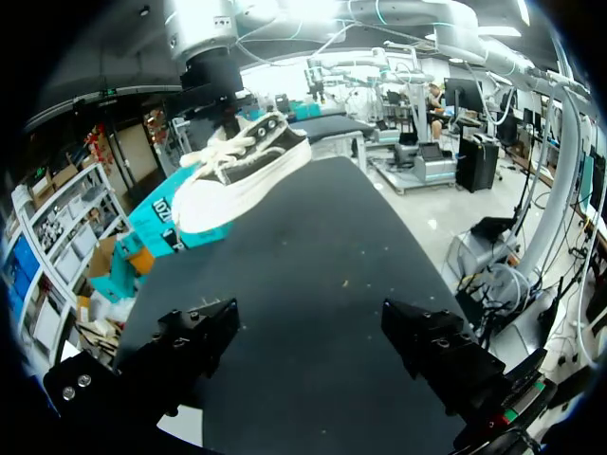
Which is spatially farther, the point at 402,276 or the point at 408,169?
the point at 408,169

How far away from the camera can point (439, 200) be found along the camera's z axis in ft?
5.209

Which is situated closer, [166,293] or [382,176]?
[166,293]

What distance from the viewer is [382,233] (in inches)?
14.84

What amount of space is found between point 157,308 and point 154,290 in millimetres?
73

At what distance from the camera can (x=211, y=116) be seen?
0.211m

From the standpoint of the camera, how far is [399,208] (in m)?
1.624

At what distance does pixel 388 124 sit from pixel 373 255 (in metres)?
3.635

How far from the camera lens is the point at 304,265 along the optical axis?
35.5 cm

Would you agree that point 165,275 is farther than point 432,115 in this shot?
No

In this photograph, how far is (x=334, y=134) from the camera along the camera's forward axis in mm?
1309

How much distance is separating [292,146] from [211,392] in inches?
14.29

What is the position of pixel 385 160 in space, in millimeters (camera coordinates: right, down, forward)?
(1003, -943, 2370)

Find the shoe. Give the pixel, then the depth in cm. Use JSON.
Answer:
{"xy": [241, 175], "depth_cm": 21.5}

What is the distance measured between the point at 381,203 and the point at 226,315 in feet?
1.454

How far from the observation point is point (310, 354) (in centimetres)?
22.7

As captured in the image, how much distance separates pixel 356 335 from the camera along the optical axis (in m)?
0.235

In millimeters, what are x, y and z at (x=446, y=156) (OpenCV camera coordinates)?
(1419, -785, 1608)
